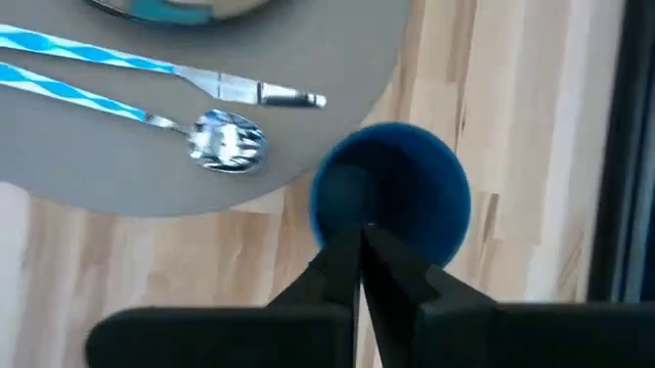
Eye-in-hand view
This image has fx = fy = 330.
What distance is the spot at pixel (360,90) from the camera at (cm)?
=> Approximately 25.4 cm.
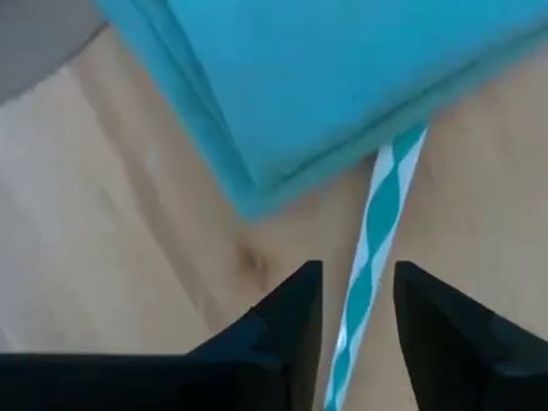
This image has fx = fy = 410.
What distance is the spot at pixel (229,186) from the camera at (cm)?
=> Approximately 15.7 cm.
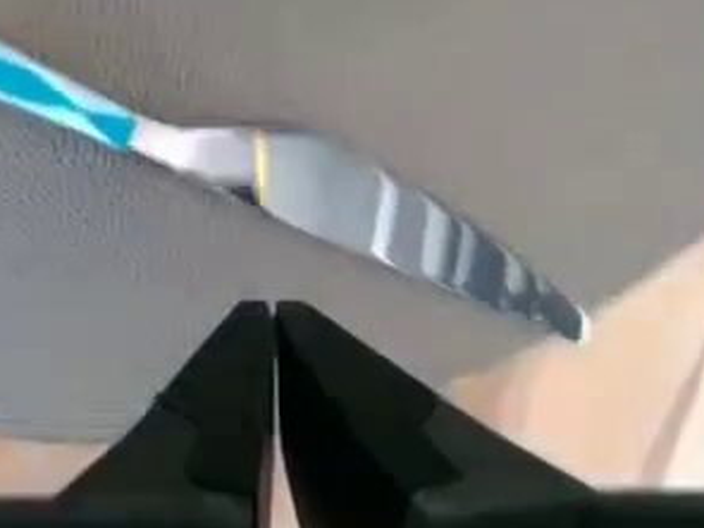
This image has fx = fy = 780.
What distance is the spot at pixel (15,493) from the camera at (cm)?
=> Approximately 15.4 cm.
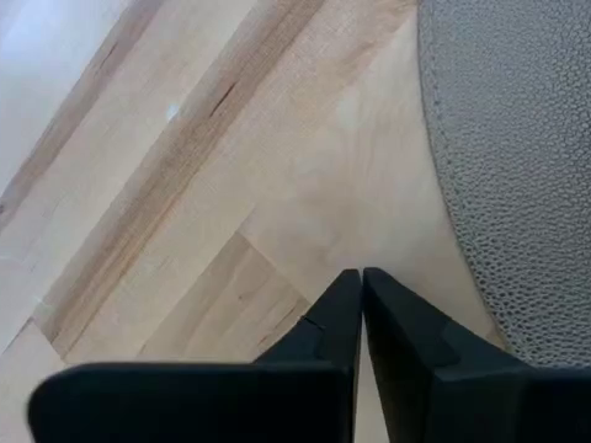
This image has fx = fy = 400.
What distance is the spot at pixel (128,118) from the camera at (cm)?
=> Approximately 14.4 cm.
